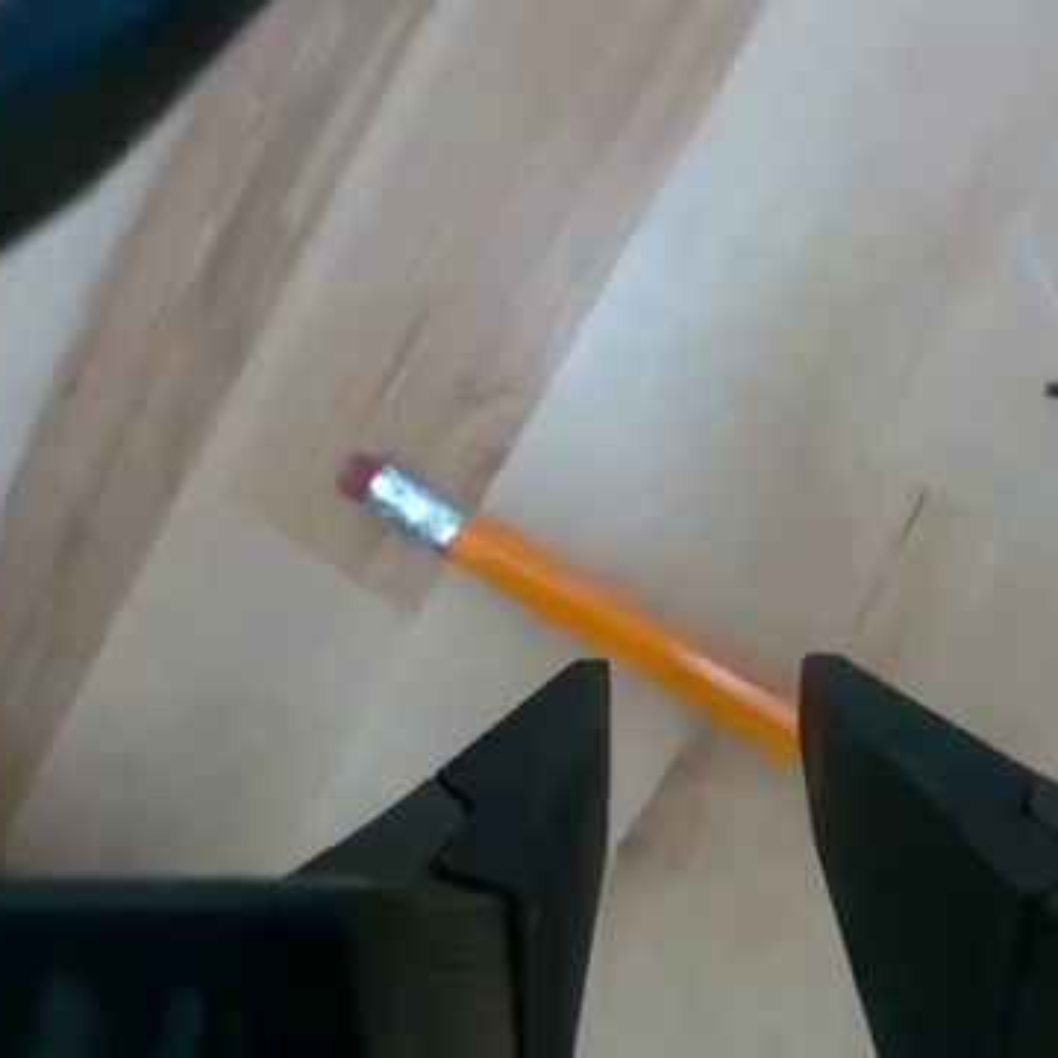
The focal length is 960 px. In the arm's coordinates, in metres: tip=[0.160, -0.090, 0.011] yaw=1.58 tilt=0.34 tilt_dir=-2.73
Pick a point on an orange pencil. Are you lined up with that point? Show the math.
Orange pencil: pixel (556, 598)
Spot straight below the gripper: (722, 664)
Gap right in the image ≈ -0.024 m
Gap up in the image ≈ 0.009 m
Image right, in the arm's axes = (cos(yaw), sin(yaw)) = (cos(1.58), sin(1.58)) = (-0.009, 1.000)
Image up, in the arm's axes = (-sin(yaw), cos(yaw)) = (-1.000, -0.009)
Move = gap right × image right + gap up × image up = -0.024 × (-0.009, 1.000) + 0.009 × (-1.000, -0.009) = (-0.009, -0.024) m
New position = tip + move = (0.160, -0.090) + (-0.009, -0.024) = (0.151, -0.114) m
Distance to move = √((-0.009)² + (-0.024)²) = 0.026 m
Lined up (within 0.02 m)? 0.026 ≥ 0.02, so no
